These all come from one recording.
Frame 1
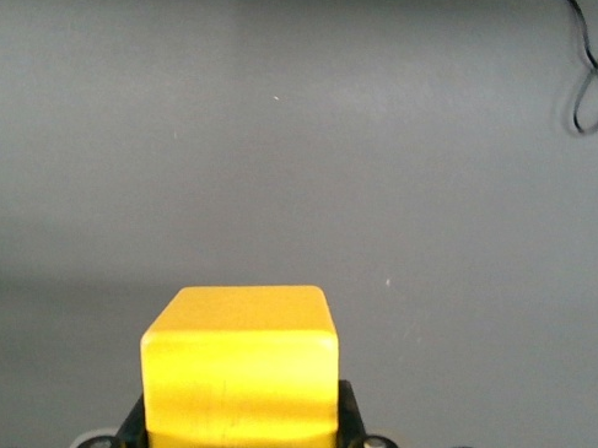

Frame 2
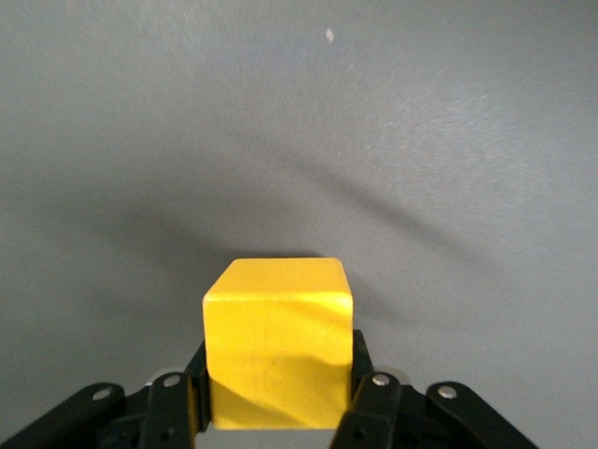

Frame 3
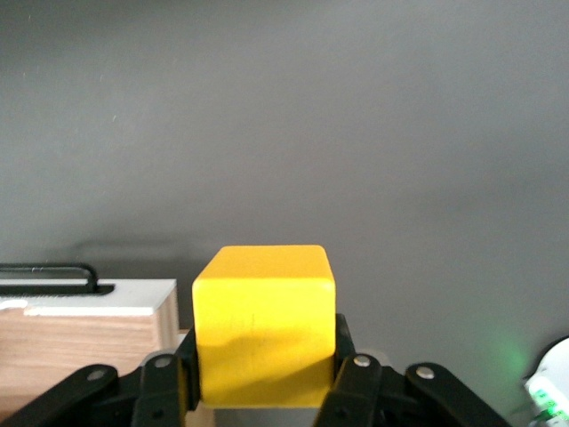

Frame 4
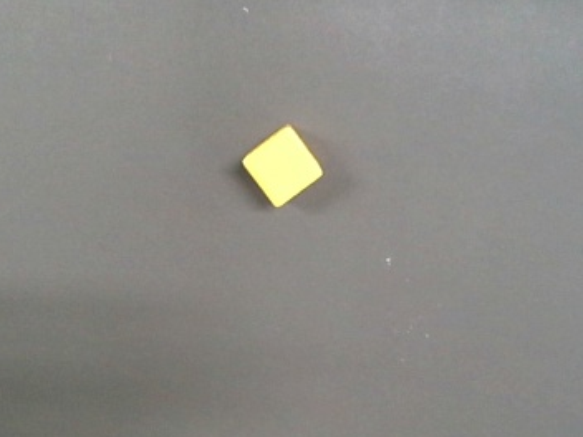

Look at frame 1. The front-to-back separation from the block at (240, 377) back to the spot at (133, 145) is 43.8 cm.
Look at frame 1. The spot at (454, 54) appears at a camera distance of 54.8 cm.
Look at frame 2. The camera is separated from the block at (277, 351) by 12.0 cm.
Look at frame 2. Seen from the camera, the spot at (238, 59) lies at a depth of 17.1 cm.
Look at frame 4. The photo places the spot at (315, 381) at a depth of 62.9 cm.
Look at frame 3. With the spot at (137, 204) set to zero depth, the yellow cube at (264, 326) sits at -39.9 cm.
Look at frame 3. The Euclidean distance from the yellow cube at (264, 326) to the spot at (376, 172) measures 43.8 cm.
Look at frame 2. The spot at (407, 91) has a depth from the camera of 17.2 cm.
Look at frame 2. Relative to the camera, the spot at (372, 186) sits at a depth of 17.8 cm.
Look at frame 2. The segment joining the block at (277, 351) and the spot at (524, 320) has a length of 14.0 cm.
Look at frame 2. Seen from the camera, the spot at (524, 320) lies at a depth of 18.6 cm.
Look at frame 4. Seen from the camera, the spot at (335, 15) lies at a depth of 57.4 cm.
